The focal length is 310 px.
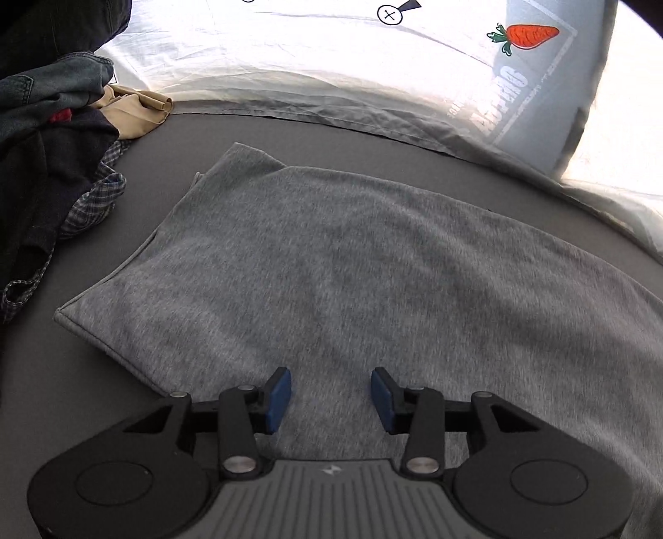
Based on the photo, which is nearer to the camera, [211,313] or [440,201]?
[211,313]

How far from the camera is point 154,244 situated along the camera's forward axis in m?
0.237

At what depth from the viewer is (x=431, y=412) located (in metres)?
0.086

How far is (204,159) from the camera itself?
31.7cm

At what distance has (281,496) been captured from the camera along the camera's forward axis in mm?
52

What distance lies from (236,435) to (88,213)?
0.297 meters

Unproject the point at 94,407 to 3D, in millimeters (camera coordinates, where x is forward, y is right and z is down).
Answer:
(160, -163, 70)

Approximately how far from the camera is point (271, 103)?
0.366 meters

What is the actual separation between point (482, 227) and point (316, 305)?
159 mm

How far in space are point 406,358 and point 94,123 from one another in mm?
452

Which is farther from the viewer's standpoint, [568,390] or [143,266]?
[143,266]

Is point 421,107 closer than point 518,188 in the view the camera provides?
No

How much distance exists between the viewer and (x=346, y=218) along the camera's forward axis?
0.243 metres

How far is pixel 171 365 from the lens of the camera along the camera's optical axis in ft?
0.531

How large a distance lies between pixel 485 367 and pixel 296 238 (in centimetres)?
16.2

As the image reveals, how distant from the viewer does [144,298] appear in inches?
7.16

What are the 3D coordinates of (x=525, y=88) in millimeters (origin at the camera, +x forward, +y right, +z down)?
(207, 195, -218)

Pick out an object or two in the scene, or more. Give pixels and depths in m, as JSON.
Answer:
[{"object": "grey shorts", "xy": [332, 269], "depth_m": 0.216}, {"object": "dark grey sheet", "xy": [290, 141], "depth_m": 0.324}, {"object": "printed pillow", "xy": [534, 95], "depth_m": 0.207}]
